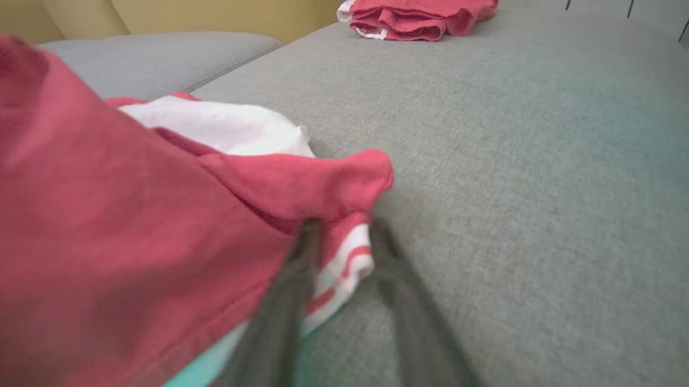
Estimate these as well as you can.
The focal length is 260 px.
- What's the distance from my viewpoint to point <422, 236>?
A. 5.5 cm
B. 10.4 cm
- B.
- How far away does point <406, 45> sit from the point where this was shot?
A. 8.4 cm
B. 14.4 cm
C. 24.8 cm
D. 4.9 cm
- C.
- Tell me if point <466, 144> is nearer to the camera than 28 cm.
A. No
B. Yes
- B.
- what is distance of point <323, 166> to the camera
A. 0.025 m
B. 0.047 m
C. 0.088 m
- C.
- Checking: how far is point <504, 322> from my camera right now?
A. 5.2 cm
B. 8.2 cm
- B.
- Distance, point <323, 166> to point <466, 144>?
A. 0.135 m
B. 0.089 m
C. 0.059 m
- B.
